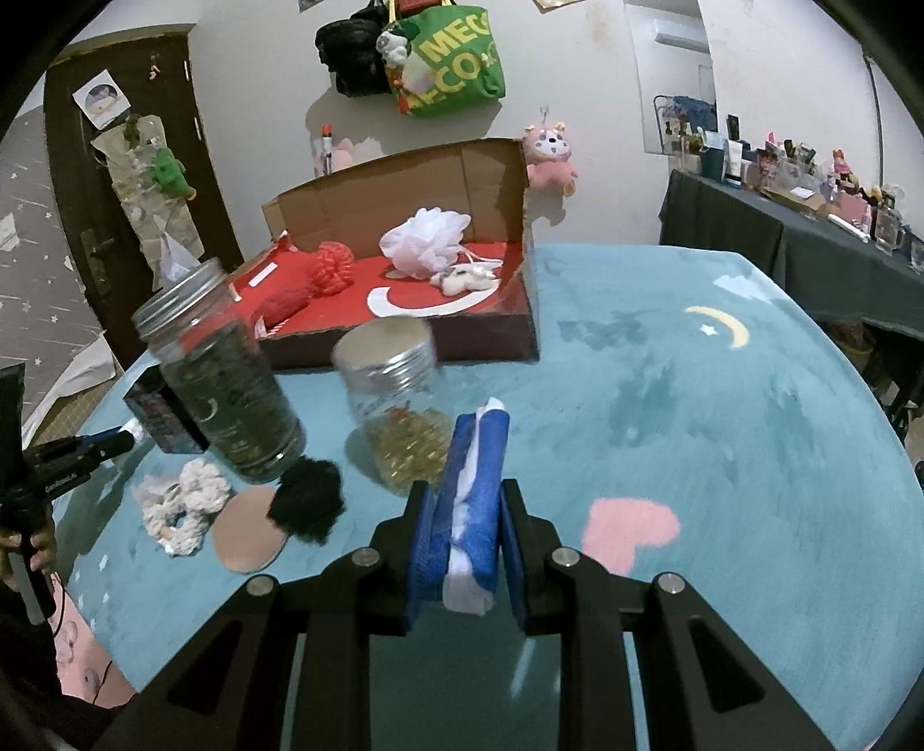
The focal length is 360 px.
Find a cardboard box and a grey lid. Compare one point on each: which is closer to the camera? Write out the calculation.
Cardboard box: at (351, 207), depth ≈ 41.1 cm
Grey lid: at (390, 353), depth ≈ 12.6 cm
Compare the depths: 12.6 < 41.1
Closer to the camera: grey lid
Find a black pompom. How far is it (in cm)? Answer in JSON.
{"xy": [306, 506], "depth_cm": 14.5}
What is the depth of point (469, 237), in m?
0.420
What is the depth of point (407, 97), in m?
0.751
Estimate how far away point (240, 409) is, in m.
0.161
